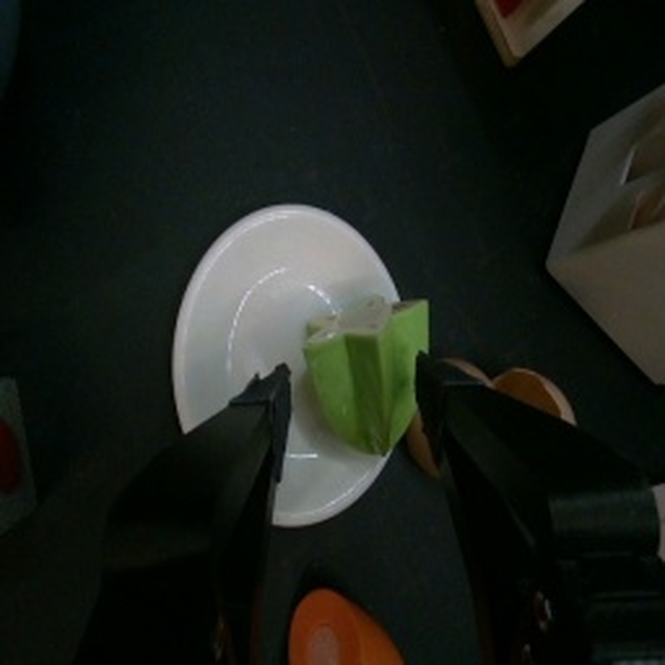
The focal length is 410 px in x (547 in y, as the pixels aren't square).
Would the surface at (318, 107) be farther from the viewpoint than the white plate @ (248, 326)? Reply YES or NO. YES
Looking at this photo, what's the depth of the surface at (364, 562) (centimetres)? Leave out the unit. 17.9
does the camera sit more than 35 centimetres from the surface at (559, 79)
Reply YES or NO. NO
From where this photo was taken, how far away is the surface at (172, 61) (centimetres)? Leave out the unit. 17.0
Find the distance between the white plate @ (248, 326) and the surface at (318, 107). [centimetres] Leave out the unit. 8.7
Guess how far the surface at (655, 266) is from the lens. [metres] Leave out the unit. 0.198
